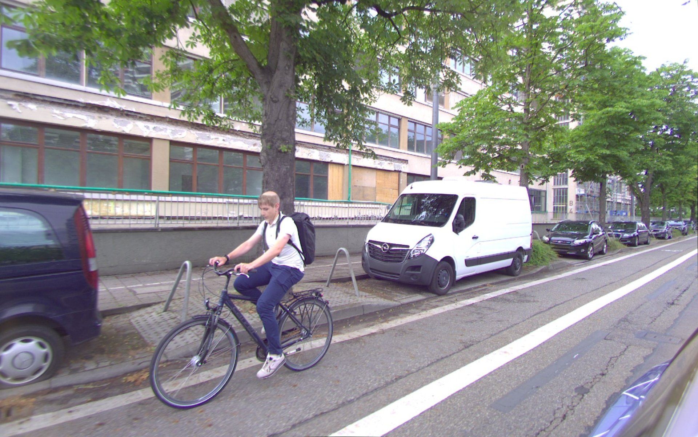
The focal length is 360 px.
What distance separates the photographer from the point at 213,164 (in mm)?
18555

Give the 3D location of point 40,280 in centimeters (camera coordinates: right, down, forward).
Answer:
(-287, 60, 342)

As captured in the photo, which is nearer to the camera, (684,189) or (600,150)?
(600,150)

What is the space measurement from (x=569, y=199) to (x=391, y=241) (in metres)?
46.6

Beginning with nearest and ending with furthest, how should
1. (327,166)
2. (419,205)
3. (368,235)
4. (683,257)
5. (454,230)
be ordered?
(454,230), (368,235), (419,205), (683,257), (327,166)

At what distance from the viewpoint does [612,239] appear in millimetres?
18016

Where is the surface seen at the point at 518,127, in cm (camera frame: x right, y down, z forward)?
(560, -267, 1157)

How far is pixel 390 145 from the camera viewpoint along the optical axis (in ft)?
90.1

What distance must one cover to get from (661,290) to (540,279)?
233 centimetres

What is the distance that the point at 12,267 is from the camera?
3.27 m

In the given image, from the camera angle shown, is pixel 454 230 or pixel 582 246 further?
pixel 582 246

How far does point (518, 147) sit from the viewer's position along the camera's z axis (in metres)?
13.9

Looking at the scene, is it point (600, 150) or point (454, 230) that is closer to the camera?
point (454, 230)

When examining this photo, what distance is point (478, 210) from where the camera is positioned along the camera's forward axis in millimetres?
8349

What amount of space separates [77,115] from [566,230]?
21512mm

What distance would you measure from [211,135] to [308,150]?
5941 millimetres

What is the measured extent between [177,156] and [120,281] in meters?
15.3

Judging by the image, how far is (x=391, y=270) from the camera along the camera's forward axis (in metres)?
7.49

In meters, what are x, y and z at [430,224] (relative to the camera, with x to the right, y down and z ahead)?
(1.85, 0.22, 7.72)

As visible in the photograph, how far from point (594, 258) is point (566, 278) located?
650 centimetres

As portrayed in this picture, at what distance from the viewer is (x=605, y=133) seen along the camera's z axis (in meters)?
20.5

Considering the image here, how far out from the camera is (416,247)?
7.22 metres

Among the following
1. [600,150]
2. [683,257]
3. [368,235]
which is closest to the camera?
[368,235]
